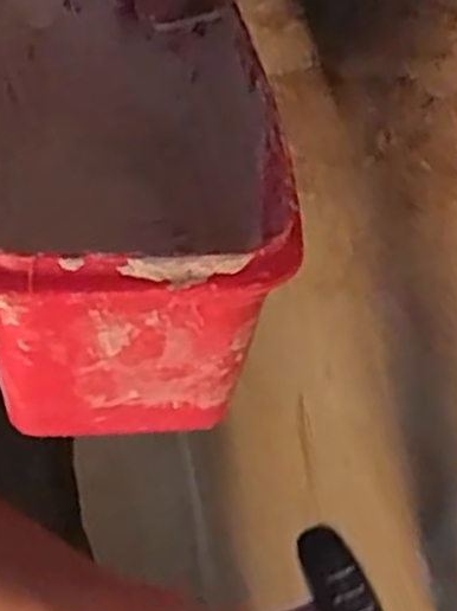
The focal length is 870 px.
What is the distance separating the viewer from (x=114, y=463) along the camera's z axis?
0.873 metres

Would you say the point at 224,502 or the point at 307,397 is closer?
the point at 307,397

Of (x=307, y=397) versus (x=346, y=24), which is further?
(x=307, y=397)

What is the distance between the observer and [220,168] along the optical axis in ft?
1.154

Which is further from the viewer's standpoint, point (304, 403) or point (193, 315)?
point (304, 403)

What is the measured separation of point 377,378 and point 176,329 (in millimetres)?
188

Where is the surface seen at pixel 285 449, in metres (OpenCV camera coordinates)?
(0.038, 0.095, 0.569)

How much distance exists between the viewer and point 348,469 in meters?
0.470

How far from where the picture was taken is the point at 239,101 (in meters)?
0.346

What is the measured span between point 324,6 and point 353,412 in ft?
0.635

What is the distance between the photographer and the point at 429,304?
0.354 metres

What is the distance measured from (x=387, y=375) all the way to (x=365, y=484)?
7.8 centimetres

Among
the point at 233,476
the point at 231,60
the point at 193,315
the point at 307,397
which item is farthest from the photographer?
the point at 233,476

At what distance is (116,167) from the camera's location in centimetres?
35.2

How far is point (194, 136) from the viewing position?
1.153 feet

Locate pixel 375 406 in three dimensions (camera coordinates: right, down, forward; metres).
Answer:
(0.071, 0.049, 0.423)

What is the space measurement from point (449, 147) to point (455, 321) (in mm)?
65

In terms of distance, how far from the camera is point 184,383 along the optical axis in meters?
0.271

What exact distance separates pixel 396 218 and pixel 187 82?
10.0 centimetres

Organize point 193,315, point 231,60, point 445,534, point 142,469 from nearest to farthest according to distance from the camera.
point 193,315 < point 231,60 < point 445,534 < point 142,469

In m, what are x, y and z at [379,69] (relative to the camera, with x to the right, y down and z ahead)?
(0.058, -0.091, 0.352)

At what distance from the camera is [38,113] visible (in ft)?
1.130

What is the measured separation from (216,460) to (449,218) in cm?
49.9
